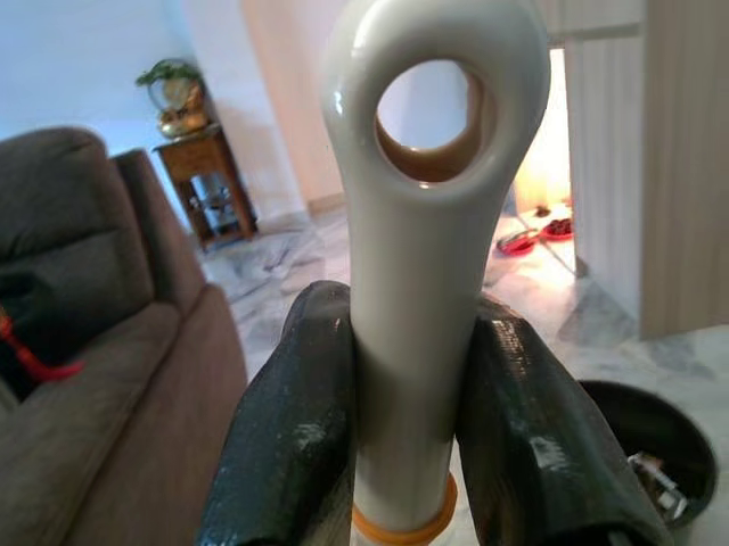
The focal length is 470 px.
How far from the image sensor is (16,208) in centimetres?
88.9

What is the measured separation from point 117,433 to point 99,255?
34.6 cm

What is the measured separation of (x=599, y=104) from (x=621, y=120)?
0.108 meters

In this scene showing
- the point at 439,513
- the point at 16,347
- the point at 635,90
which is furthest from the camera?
the point at 635,90

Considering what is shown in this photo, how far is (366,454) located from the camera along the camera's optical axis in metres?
0.083

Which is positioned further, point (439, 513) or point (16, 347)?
point (16, 347)

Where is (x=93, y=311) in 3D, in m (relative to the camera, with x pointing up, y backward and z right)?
(-0.081, -0.921, -0.549)

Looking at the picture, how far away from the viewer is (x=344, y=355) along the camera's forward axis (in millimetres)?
69

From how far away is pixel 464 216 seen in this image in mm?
63

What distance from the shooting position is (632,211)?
114.8 cm

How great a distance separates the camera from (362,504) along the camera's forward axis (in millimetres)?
93

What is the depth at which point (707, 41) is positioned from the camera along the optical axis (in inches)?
36.17

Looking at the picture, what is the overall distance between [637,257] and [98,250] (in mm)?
1246

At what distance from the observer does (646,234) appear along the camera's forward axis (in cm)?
112.0

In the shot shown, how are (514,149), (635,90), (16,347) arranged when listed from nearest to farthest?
1. (514,149)
2. (16,347)
3. (635,90)

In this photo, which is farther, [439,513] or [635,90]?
[635,90]

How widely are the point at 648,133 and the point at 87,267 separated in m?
1.204

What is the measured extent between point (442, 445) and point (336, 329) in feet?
0.112

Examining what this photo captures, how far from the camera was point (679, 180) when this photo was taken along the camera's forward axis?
41.43 inches

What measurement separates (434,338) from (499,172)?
0.083 feet

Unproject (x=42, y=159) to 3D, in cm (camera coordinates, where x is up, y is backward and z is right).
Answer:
(21.1, -88.1, -62.2)

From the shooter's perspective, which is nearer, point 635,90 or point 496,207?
point 496,207

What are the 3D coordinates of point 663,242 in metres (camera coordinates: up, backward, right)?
(0.068, -1.128, 0.714)
